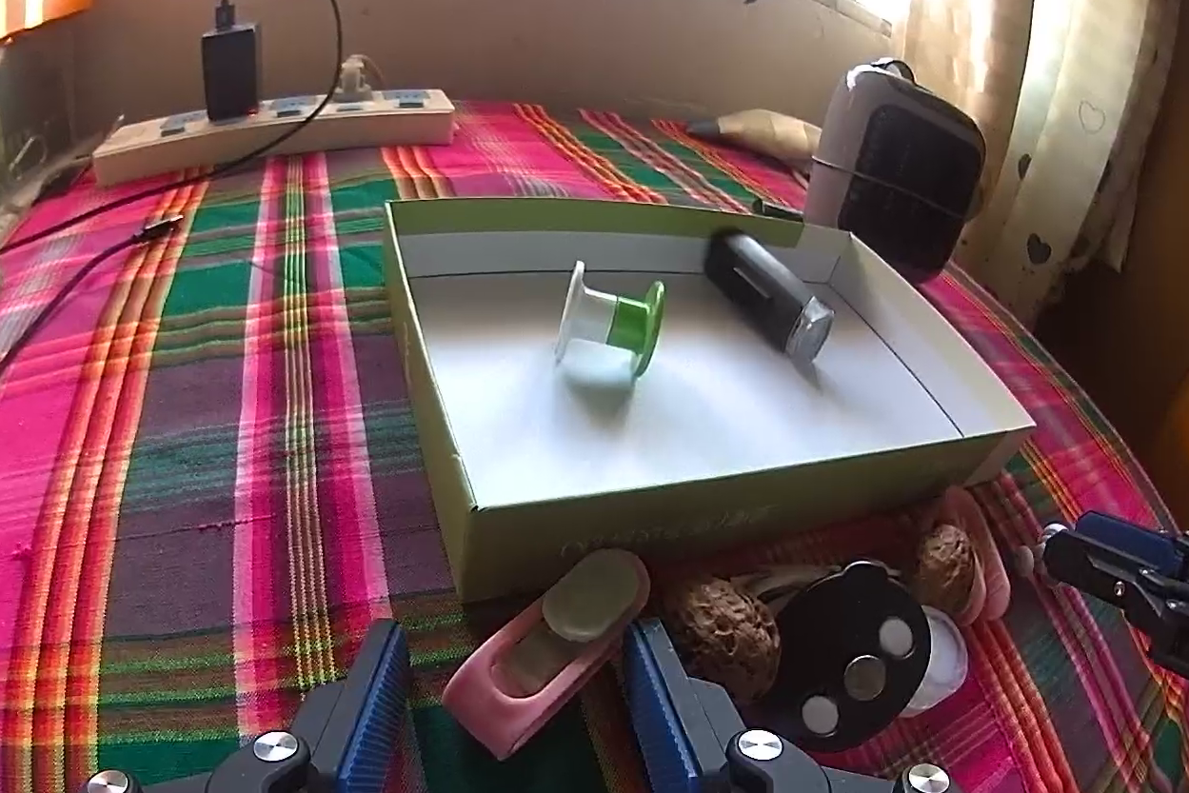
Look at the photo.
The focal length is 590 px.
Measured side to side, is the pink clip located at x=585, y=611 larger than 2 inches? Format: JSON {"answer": false}
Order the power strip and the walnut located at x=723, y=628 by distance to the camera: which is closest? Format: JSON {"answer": "walnut"}
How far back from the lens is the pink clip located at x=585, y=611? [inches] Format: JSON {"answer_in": 5}
